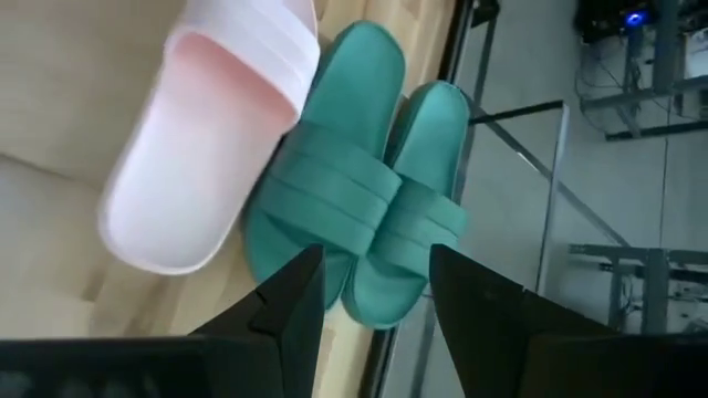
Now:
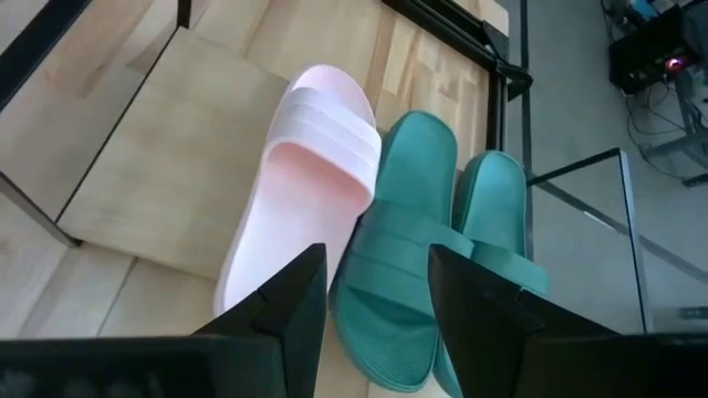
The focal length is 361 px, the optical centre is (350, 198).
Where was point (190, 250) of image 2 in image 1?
[71, 152]
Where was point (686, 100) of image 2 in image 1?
[632, 58]
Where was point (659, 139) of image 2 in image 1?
[599, 93]
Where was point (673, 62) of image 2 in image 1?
[633, 16]
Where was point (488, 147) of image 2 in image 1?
[439, 76]
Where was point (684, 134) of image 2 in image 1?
[620, 92]
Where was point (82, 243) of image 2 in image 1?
out of view
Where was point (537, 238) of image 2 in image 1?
[470, 171]
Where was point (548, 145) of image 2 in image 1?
[501, 81]
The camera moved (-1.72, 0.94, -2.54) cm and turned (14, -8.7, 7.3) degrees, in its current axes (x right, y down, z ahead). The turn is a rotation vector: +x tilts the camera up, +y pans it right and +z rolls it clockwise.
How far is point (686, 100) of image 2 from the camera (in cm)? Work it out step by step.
Match in image 1: (632, 58)
Lens distortion: small
Corrected for the turn = (632, 58) rotated by (-14, 8.7, -7.3) degrees = (687, 101)
Parallax in x = 687 - 686 = 1 px, too small to triangulate
Estimated depth ≈ 270.5 cm
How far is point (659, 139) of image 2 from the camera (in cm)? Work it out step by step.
Match in image 1: (599, 93)
Lens distortion: small
Corrected for the turn = (599, 93) rotated by (-14, 8.7, -7.3) degrees = (661, 141)
Parallax in x = 661 - 659 = 2 px, too small to triangulate
Estimated depth ≈ 283.8 cm
